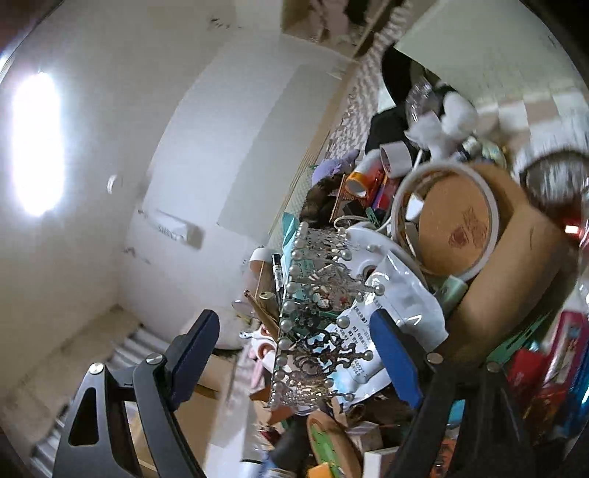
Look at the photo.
**Figure out the depth difference between pixel (300, 438) and the closer crown-shaped tiara seen at (317, 316)
If it isn't there, say null.**
5.6 centimetres.

